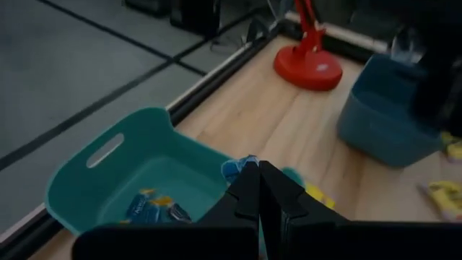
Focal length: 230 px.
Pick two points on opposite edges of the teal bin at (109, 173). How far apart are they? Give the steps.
True size ~ 16.3 cm
Edge pixels: (52, 179), (228, 157)
Apparent size = sqrt((228 - 52)**2 + (179 - 157)**2) = 177 px
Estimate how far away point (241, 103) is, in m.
0.414
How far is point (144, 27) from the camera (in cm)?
230.9
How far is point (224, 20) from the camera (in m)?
2.645
